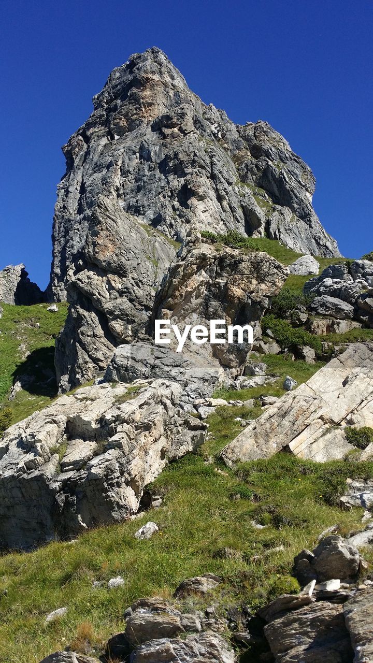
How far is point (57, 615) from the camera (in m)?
6.496
